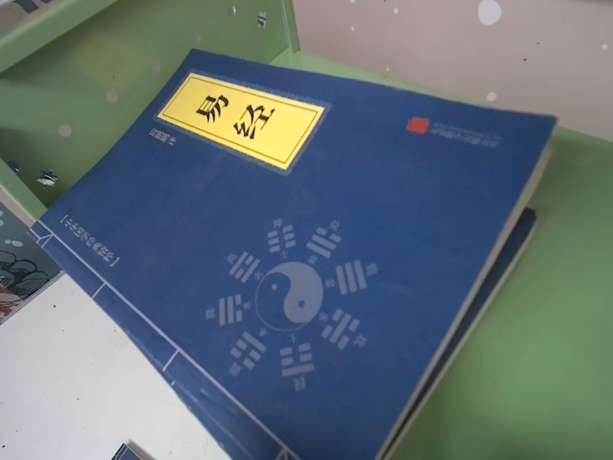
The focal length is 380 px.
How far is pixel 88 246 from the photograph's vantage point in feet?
0.551

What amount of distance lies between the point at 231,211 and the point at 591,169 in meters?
0.153

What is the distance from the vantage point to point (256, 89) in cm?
18.7

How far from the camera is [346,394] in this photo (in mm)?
108

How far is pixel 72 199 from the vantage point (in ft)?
0.621

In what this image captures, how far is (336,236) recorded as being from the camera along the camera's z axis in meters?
0.135

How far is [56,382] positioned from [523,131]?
1.792ft

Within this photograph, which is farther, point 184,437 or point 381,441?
point 184,437

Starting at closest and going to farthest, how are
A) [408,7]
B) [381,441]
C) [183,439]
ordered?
[381,441], [183,439], [408,7]

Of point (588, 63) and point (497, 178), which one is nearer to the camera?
point (497, 178)

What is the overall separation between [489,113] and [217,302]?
0.109m

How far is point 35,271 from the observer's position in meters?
0.595

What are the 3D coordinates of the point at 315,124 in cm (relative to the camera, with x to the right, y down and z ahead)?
(0.3, -4.0, 16.3)

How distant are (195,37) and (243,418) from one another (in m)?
0.201

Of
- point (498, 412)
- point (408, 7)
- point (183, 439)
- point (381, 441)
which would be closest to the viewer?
point (381, 441)

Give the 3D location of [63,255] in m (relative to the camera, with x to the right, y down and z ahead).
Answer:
(-0.114, 0.011, 0.169)

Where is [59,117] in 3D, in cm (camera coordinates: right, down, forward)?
(-12.4, -5.2, 18.5)

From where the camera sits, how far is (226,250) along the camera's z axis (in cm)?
14.7

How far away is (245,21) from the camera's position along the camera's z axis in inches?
9.81

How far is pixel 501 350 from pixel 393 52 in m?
0.467

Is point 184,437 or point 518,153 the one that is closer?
point 518,153

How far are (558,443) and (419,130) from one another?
10.1 cm

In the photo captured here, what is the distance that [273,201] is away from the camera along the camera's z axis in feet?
0.499
